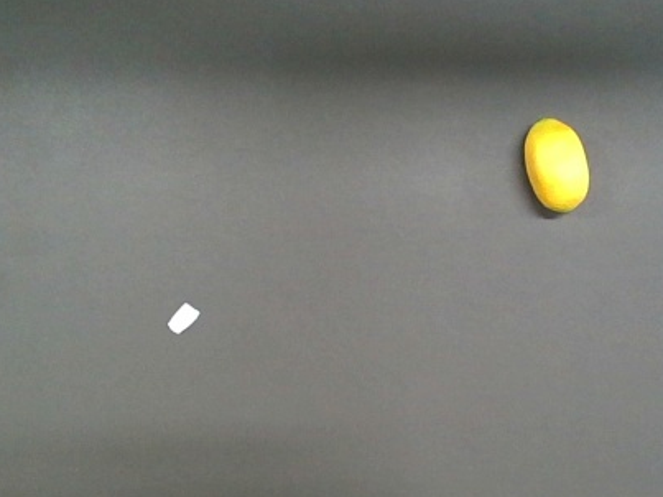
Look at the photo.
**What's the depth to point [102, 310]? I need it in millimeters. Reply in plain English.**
In camera coordinates, point [102, 310] has a depth of 595 mm.

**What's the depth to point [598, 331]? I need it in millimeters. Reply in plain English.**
In camera coordinates, point [598, 331] has a depth of 562 mm.

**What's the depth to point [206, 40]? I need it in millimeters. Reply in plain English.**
In camera coordinates, point [206, 40] has a depth of 581 mm.

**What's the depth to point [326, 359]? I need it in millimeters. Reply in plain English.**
In camera coordinates, point [326, 359] has a depth of 581 mm.

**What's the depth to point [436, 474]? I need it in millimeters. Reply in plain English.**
In camera coordinates, point [436, 474] has a depth of 580 mm.

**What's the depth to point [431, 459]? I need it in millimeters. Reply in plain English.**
In camera coordinates, point [431, 459] has a depth of 580 mm.

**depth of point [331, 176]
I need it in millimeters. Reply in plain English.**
From where the picture was taken, point [331, 176] is about 575 mm away.

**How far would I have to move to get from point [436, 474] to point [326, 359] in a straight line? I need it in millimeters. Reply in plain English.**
The estimated distance from point [326, 359] to point [436, 474] is 148 mm.

